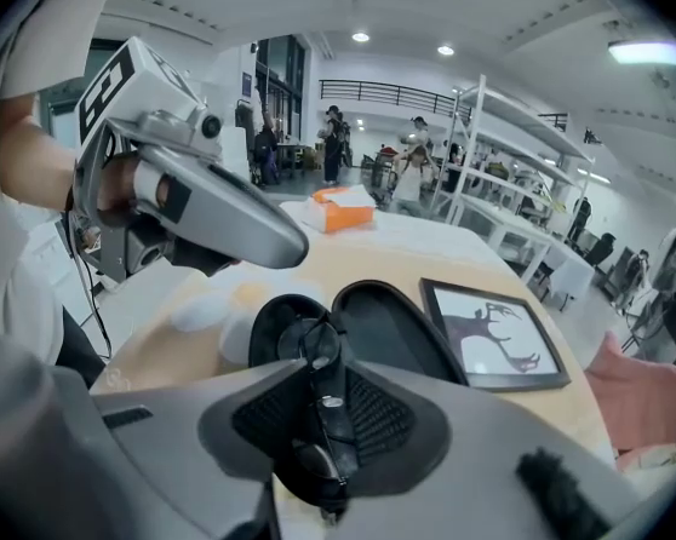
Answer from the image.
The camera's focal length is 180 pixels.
Q: Report the depth value at point (190,321). Measure in mm. A rough figure will do.
A: 167
Q: Point (302,333) — depth, in mm? A rough figure will do.
A: 163
Q: Work out how far point (225,190) is from the camera's viewpoint. Measure in mm. A rough figure will do.
A: 79
Q: Does the camera see point (384,220) at a greater distance than point (285,246)?
A: Yes.
Q: How far does point (267,136) lie from the point of view of this shot, in mm? A rough figure will do.
A: 2548
Q: distance from camera to point (213,127), in mm? A rough figure will do.
A: 97
